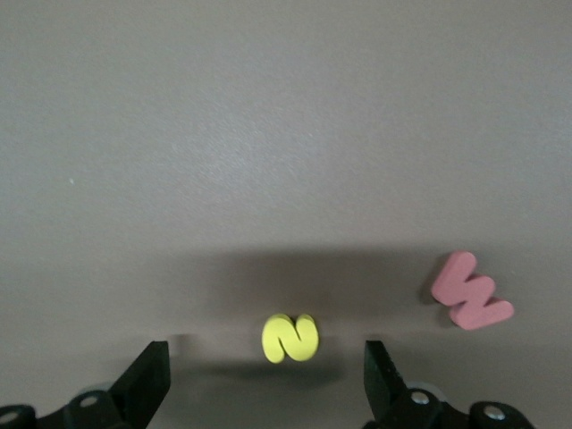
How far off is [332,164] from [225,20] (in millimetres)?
82

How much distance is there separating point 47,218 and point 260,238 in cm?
10.0

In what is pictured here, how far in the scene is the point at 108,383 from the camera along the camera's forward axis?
0.529 feet

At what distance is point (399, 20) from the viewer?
15.6cm

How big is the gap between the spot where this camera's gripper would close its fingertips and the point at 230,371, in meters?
0.020

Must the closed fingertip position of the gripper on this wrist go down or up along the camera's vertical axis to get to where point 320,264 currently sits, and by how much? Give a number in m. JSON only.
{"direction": "up", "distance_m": 0.041}

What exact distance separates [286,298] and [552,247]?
0.124m

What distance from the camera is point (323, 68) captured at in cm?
15.7

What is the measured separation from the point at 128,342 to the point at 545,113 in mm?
219

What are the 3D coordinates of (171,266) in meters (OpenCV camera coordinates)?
(-0.055, 0.022, 0.160)

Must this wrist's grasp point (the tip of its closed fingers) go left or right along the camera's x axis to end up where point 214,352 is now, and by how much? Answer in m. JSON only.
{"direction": "left", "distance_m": 0.024}

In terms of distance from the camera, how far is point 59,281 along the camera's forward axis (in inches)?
6.35

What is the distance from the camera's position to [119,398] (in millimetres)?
113

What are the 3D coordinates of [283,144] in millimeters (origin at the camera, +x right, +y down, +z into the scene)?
(-2, -34, 158)

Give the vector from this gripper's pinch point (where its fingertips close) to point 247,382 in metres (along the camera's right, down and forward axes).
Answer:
(-0.009, 0.014, -0.003)

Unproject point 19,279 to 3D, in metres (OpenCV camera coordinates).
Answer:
(-0.127, 0.029, 0.162)

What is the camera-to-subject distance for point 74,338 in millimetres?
162

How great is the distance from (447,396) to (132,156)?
0.184 meters

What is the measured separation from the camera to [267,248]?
159 millimetres

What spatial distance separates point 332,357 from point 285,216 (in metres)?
0.069

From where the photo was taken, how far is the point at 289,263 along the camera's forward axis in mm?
159

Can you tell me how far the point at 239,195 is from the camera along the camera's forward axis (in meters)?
0.159
